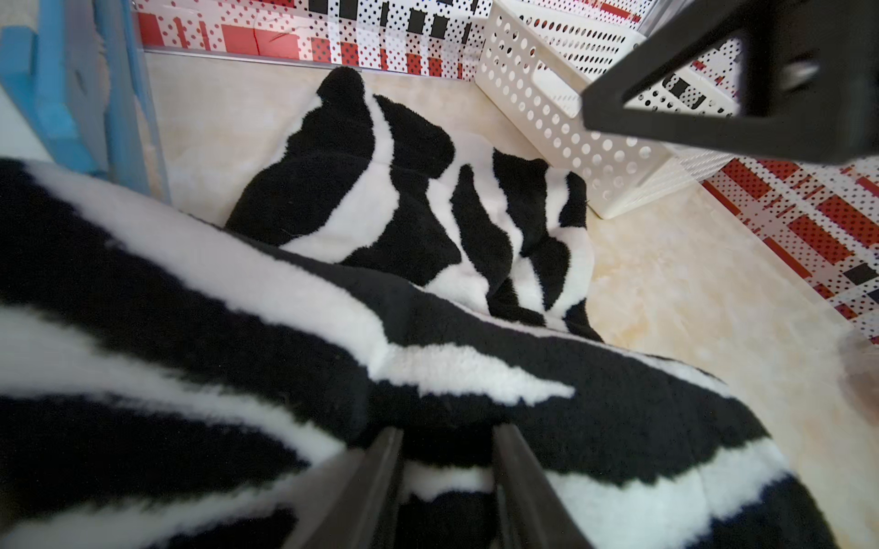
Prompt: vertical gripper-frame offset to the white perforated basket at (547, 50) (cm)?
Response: Offset is 13.1cm up.

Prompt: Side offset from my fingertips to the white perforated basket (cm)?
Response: 9.9cm to the right or so.

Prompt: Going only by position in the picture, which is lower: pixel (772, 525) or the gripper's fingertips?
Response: Pixel (772, 525) is lower in the picture.

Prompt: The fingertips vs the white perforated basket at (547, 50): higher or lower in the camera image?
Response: In the camera image, the fingertips appear lower than the white perforated basket at (547, 50).

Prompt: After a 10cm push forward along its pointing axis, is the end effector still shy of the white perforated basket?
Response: Yes

